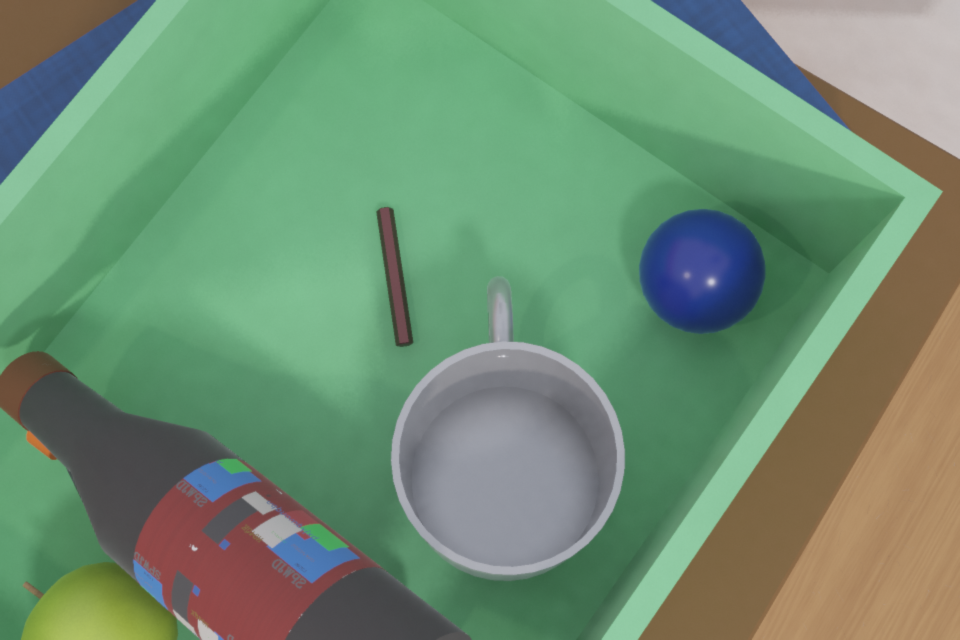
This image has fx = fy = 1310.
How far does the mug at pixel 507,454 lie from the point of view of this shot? 0.603 m
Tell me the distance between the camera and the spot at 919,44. 0.803 m
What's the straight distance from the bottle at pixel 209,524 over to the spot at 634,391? 0.227 m
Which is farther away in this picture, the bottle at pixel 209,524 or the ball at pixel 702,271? the ball
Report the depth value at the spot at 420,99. 0.646 m
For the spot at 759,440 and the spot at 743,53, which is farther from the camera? the spot at 743,53
